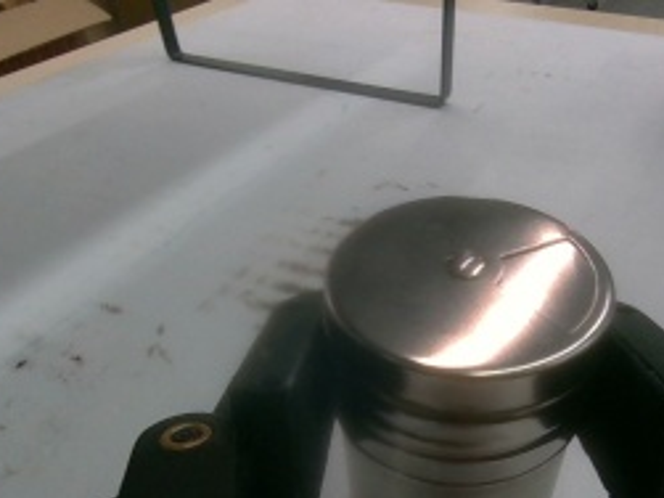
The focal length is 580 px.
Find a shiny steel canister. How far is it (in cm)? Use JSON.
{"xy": [469, 303], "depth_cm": 6.5}
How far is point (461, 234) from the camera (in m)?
0.07
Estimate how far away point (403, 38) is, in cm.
40.6
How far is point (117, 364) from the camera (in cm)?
17.6
